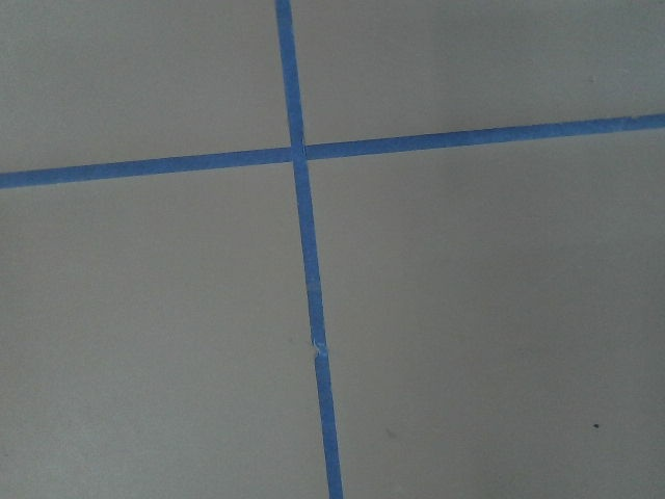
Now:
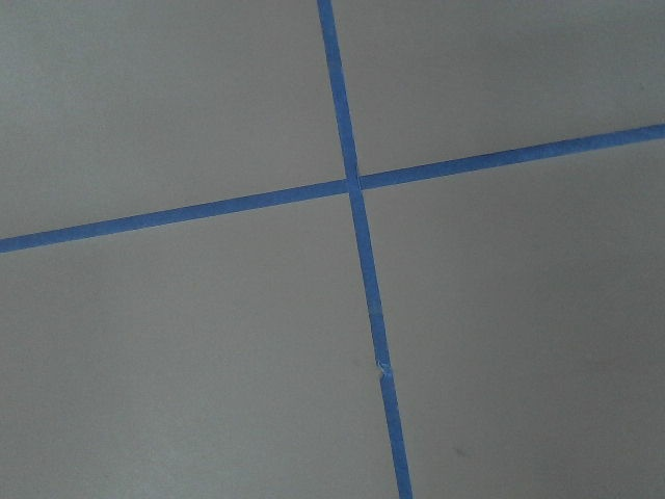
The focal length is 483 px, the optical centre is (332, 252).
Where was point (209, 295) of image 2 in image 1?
[133, 263]
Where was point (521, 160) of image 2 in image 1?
[470, 142]
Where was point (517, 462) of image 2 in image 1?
[445, 444]
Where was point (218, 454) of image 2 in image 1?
[136, 434]
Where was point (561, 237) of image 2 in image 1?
[503, 223]
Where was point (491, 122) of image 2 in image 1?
[444, 100]
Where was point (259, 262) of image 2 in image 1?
[191, 229]
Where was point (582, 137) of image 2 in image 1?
[531, 124]
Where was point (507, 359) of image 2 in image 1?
[442, 342]
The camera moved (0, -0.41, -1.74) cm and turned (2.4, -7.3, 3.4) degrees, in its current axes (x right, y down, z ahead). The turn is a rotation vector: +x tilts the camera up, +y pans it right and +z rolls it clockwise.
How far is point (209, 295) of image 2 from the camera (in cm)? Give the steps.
Match in image 1: (133, 263)
Lens distortion: small
With the camera's turn undone = (133, 263) rotated by (-2.4, 7.3, -3.4) degrees = (203, 292)
Shift in x = 203 - 209 = -6 px, too small to triangulate
Estimated depth ≈ 35.4 cm
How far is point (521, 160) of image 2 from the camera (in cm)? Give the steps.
Match in image 1: (470, 142)
Lens distortion: small
With the camera's turn undone = (470, 142) rotated by (-2.4, 7.3, -3.4) degrees = (531, 149)
Shift in y = 149 - 160 = -11 px
Pixels from centre = 149 - 252 = -103 px
Depth = (focal length * move down - pixels from centre * move ahead) / shift = (483 * (-0.41) - (-103) * (-1.74)) / (-11) = (-198.03 - 179.22) / (-11) = -377.25 / (-11) = 34.3 cm
